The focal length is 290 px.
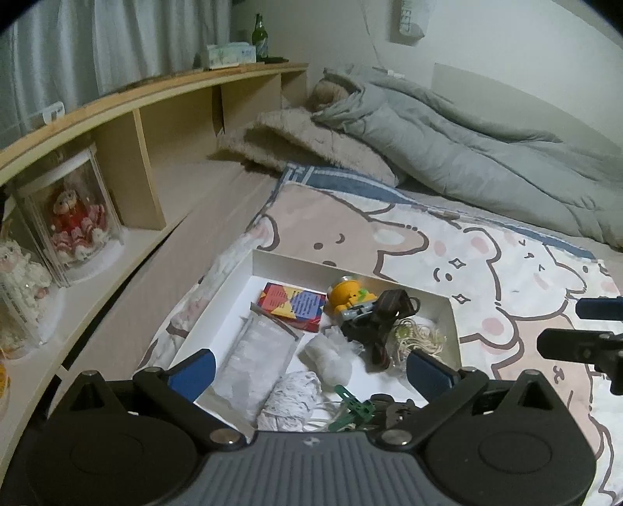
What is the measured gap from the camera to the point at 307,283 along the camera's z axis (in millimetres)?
454

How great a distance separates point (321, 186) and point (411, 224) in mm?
242

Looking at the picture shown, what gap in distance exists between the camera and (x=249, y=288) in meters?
0.443

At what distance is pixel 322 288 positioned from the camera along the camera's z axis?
1.481ft

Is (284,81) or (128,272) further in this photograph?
(284,81)

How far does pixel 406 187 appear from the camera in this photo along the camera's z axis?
827 millimetres

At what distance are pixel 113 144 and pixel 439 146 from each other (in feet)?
2.728

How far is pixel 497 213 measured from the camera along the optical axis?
0.746 meters

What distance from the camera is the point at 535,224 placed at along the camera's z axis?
71.3 cm

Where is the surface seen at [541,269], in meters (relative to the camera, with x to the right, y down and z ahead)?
(0.545, -0.038, 0.529)

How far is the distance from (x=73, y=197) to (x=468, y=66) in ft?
4.793

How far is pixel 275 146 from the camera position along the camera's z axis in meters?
0.739

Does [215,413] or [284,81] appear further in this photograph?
[284,81]

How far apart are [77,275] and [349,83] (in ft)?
2.631

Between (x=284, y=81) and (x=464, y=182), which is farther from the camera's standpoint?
(x=284, y=81)

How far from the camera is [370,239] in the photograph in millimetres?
579

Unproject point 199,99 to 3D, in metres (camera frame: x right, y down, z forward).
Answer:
(-0.398, -0.660, 0.826)

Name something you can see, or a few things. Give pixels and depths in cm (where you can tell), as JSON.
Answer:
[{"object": "colourful card box", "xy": [292, 306], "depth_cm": 39.8}, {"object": "white tray", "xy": [311, 265], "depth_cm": 43.4}, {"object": "dark strap", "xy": [385, 315], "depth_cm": 36.7}, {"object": "yellow tape measure", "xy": [346, 295], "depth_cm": 38.8}, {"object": "green clip", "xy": [352, 405], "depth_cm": 28.3}, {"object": "clear plastic bag", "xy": [256, 350]}]
